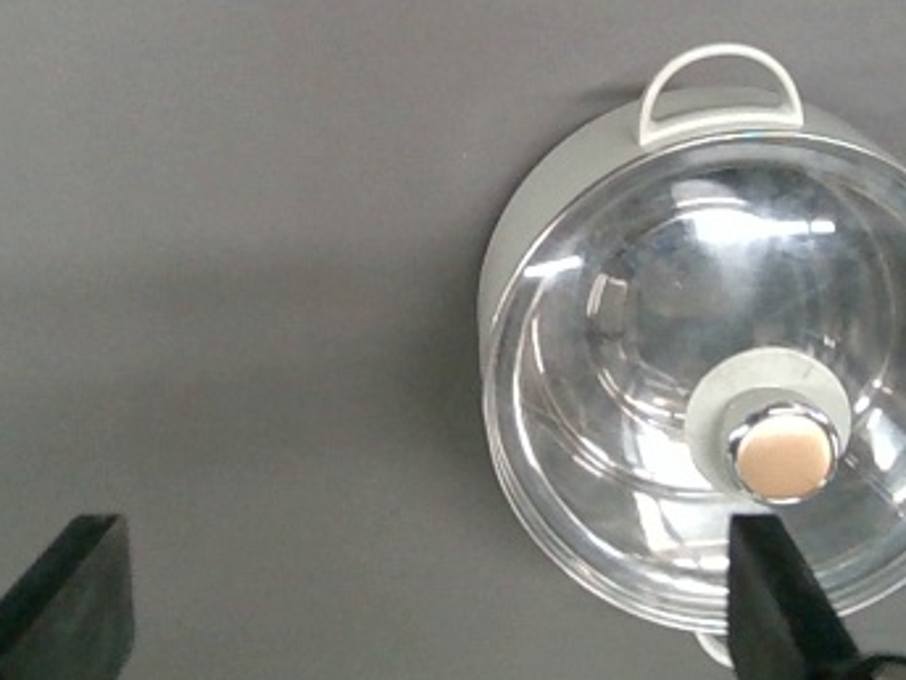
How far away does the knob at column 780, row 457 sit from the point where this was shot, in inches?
15.8
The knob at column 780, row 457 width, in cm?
4.0
